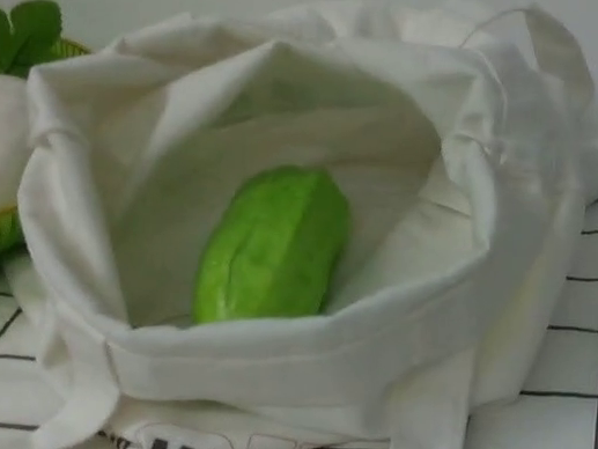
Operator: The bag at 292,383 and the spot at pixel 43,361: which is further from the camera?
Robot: The spot at pixel 43,361.
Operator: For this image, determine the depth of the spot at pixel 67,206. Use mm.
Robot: 387mm.
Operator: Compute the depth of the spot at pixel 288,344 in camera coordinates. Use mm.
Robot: 324mm.
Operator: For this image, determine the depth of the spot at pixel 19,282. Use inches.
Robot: 18.5in.
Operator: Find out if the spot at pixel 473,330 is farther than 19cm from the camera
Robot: Yes.
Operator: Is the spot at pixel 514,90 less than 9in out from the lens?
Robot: No.
